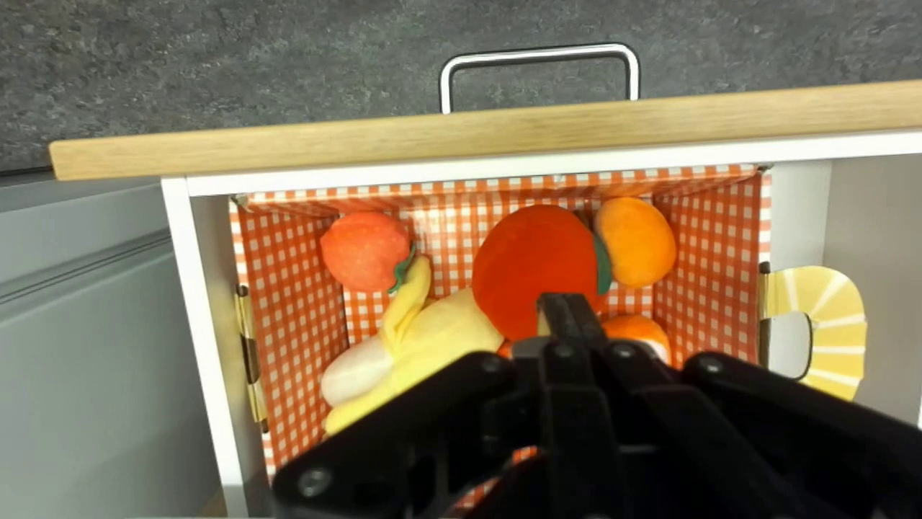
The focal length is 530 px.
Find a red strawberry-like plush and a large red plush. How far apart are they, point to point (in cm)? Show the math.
Red strawberry-like plush: at (366, 247), depth: about 31.4 cm
Large red plush: at (536, 254), depth: about 25.8 cm
Gap across the image: about 9.3 cm
Depth gap = 31.4 - 25.8 = 5.6 cm
Straight-line distance = sqrt(gap across the image^2 + depth gap^2) = sqrt(9.3^2 + 5.6^2) = 10.9 cm
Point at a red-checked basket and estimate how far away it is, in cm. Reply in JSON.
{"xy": [315, 318], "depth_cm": 33.5}
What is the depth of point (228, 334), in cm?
30.1
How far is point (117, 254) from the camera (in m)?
0.381
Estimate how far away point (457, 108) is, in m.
1.029
